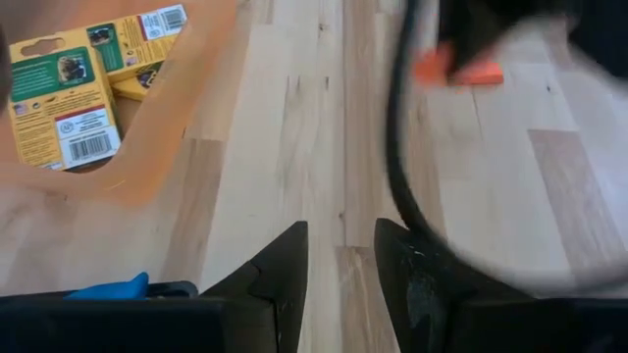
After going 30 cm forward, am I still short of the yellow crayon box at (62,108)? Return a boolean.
false
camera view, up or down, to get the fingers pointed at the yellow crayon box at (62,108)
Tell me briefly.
Direction: up.
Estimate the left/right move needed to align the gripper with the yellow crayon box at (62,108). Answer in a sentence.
That's 21.1 cm left.
